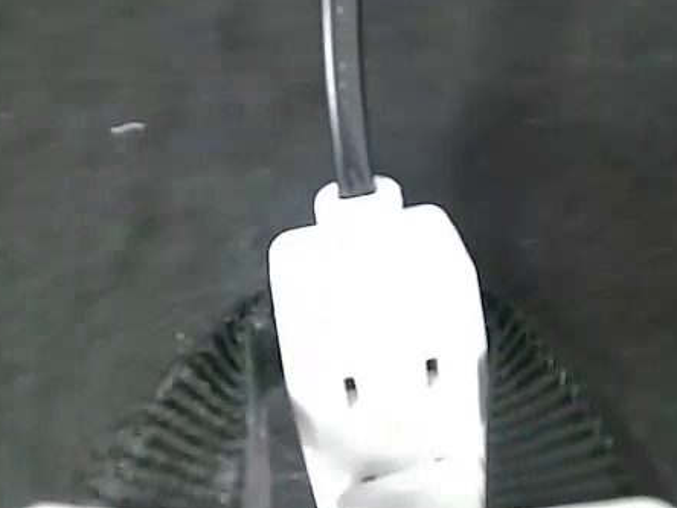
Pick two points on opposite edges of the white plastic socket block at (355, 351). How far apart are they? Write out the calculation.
True size ≈ 3.2 cm
Edges: (284, 363), (484, 331)
Size in pixels = √((484 - 284)² + (363 - 331)²) = 203 px
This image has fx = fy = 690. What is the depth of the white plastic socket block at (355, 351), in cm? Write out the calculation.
Distance = focal length · true size / size in pixels = 690 · 3.2 / 203 = 10.9 cm
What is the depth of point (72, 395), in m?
0.156
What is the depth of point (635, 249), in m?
0.139
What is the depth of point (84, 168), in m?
0.142
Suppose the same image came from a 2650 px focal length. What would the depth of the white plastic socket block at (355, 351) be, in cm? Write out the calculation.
Distance = focal length · true size / size in pixels = 2650 · 3.2 / 203 = 41.8 cm
